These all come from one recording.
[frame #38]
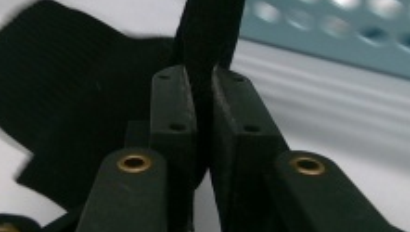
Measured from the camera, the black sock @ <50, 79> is one hundred eighty-seven millimetres away.
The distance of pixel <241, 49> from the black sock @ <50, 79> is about ninety-four millimetres.
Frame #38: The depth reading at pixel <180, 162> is seventy-nine millimetres.
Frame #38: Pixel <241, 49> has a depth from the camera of two hundred millimetres.
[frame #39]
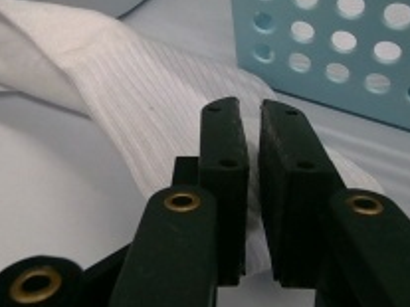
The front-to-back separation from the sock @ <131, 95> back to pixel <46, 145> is forty-five millimetres.
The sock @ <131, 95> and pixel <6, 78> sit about eighty-three millimetres from each other.
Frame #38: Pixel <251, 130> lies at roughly eighty-one millimetres from the camera.
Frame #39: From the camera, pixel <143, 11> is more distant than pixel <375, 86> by seventy millimetres.
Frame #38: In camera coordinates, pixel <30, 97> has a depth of one hundred eighty-two millimetres.
